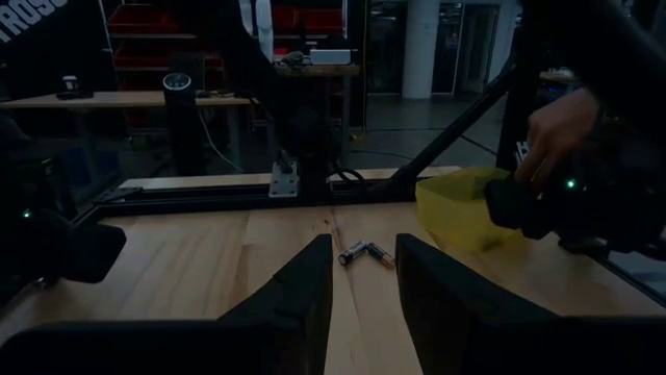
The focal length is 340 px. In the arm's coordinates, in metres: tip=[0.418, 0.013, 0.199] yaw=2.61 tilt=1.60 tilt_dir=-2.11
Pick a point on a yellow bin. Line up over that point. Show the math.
Yellow bin: at (454, 217)
Where the gripper would land: below the picture
Gap right in the picture: about 0.153 m
Gap up in the picture: about 0.329 m
Picture right, in the arm's axes = (cos(yaw), sin(yaw)) = (cos(2.61), sin(2.61)) = (-0.862, 0.507)
Picture up, in the arm's axes = (-sin(yaw), cos(yaw)) = (-0.507, -0.862)
Move = gap right * picture right + gap up * picture up = 0.153 * (-0.862, 0.507) + 0.329 * (-0.507, -0.862) = (-0.299, -0.206) m
Target = tip + move = (0.418, 0.013) + (-0.299, -0.206) = (0.119, -0.193) m
Length of the move = sqrt((-0.299)^2 + (-0.206)^2) = 0.363 m
Lined up before the move (within 0.02 m)? 0.363 >= 0.02, so no
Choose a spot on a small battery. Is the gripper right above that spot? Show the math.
Small battery: at (346, 258)
Where the gripper would land: below the picture
Gap right in the picture: about 0.004 m
Gap up in the picture: about 0.285 m
Picture right, in the arm's axes = (cos(yaw), sin(yaw)) = (cos(2.61), sin(2.61)) = (-0.862, 0.507)
Picture up, in the arm's axes = (-sin(yaw), cos(yaw)) = (-0.507, -0.862)
Move = gap right * picture right + gap up * picture up = 0.004 * (-0.862, 0.507) + 0.285 * (-0.507, -0.862) = (-0.148, -0.244) m
Target = tip + move = (0.418, 0.013) + (-0.148, -0.244) = (0.270, -0.231) m
Length of the move = sqrt((-0.148)^2 + (-0.244)^2) = 0.285 m
Lined up (within 0.02 m)? 0.285 >= 0.02, so no
